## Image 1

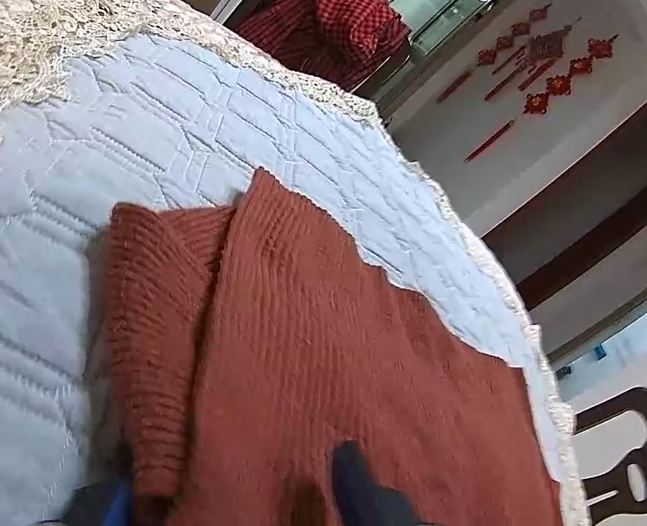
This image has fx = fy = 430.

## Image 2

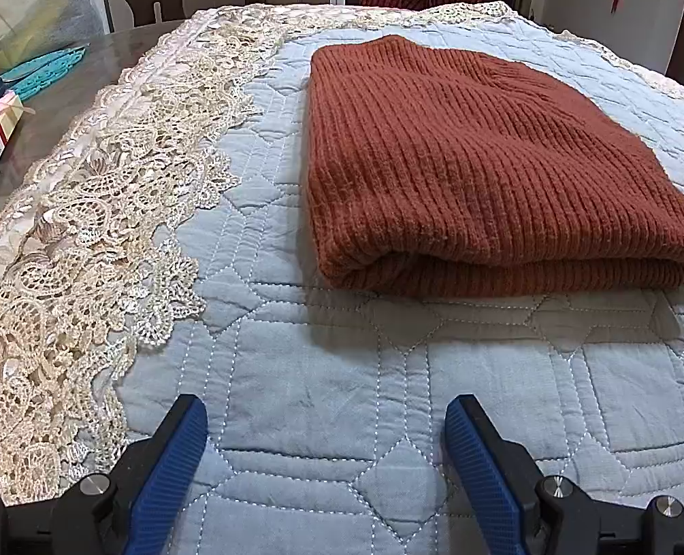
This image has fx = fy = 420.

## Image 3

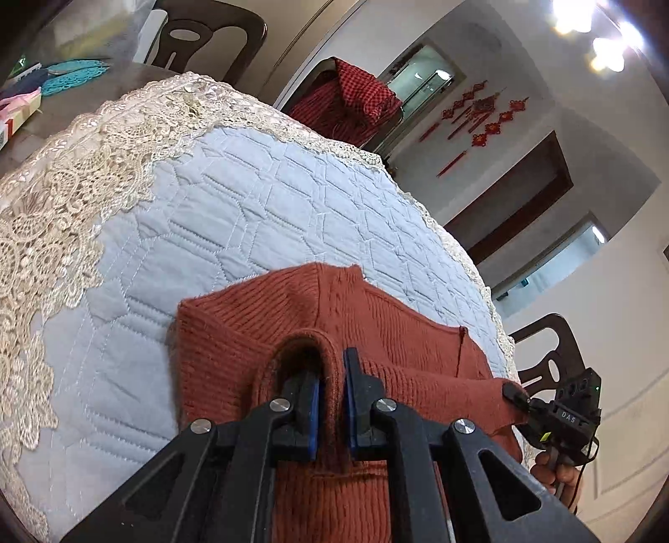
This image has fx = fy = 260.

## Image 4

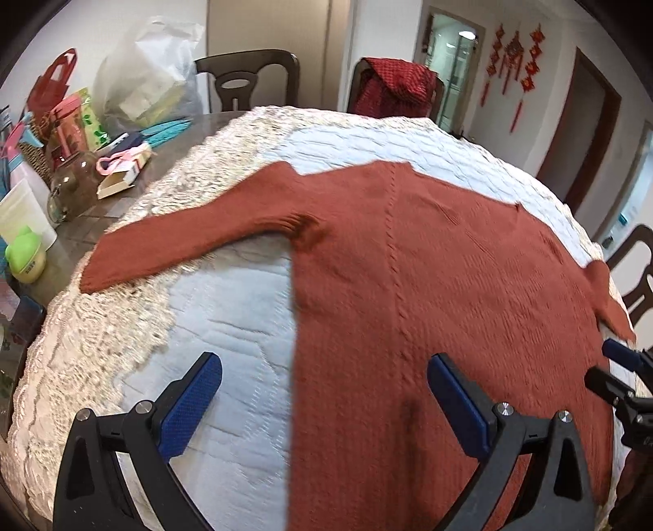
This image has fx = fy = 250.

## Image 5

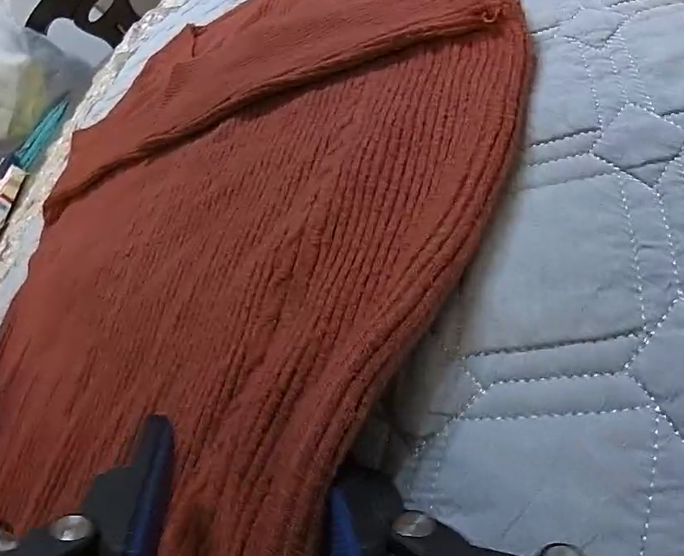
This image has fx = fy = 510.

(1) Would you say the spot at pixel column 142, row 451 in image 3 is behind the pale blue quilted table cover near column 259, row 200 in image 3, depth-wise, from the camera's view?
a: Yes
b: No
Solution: b
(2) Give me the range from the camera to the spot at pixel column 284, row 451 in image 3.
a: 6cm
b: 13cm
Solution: a
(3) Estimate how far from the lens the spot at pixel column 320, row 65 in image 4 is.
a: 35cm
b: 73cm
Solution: b
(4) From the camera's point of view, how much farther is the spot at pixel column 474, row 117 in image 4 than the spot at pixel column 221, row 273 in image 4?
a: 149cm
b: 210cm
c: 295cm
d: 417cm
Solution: b
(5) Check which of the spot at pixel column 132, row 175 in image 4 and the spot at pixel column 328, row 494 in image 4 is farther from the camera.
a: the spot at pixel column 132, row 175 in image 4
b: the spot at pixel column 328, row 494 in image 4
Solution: a
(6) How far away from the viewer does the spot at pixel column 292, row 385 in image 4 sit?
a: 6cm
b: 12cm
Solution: b
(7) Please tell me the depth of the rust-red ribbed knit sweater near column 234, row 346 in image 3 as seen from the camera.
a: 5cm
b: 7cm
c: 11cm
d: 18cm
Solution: c
